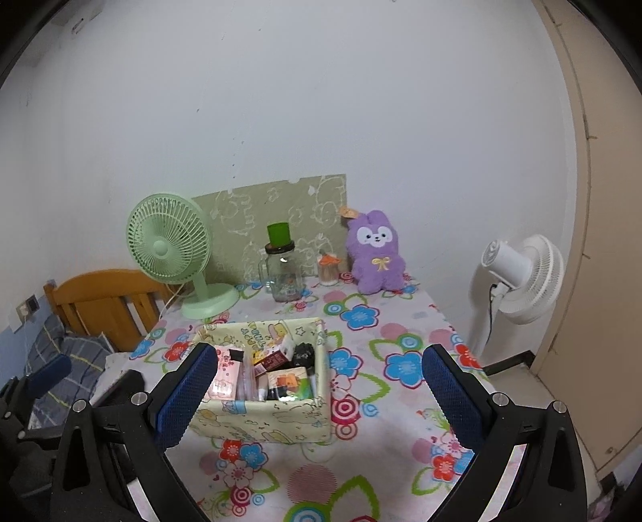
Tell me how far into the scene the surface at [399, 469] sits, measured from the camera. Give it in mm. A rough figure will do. 210
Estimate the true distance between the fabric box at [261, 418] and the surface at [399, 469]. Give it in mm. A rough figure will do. 172
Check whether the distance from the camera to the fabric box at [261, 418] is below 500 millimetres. Yes.
